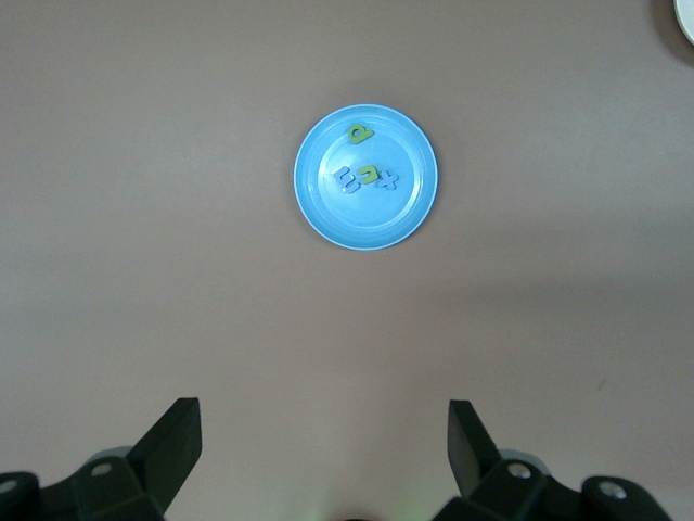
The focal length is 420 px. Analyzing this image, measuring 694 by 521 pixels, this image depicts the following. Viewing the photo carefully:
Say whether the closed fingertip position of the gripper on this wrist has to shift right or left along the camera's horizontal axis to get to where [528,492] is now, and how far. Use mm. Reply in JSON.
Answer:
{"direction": "right", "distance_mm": 52}

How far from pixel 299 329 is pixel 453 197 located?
30.5 centimetres

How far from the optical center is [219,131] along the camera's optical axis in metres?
0.609

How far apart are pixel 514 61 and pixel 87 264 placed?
0.701 meters

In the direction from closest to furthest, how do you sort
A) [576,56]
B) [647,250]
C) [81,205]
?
1. [576,56]
2. [647,250]
3. [81,205]

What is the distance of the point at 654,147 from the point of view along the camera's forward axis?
571 mm

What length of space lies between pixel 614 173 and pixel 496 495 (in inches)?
24.28

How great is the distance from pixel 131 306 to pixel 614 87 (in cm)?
77.5

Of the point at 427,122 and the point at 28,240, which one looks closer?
the point at 427,122

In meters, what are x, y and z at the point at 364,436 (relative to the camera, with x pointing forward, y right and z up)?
(0.678, 0.023, -0.278)

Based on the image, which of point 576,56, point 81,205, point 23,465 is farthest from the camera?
point 23,465

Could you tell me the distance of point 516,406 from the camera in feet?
2.133

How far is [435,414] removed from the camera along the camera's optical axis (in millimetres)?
662

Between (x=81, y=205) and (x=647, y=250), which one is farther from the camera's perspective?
(x=81, y=205)

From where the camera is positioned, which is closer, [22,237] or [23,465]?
[22,237]

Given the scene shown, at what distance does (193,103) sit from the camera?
60.4 cm

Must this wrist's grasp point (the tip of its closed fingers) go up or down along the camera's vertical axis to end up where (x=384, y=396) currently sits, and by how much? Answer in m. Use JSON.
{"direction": "down", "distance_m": 0.145}

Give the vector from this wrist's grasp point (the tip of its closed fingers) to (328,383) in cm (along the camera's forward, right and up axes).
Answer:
(50.2, -2.5, -12.5)

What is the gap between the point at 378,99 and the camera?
58.5cm

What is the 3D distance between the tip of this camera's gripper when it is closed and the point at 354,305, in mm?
477

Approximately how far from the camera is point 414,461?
0.680 meters

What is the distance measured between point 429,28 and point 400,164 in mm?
184

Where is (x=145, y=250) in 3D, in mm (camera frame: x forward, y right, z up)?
(649, -317, 23)

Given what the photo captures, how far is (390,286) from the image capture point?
0.631 meters

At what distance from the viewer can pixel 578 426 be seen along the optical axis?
2.127ft

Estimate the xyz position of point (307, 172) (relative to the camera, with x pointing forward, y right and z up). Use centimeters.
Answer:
(59.5, -6.1, 13.2)

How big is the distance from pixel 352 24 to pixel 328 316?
416 mm
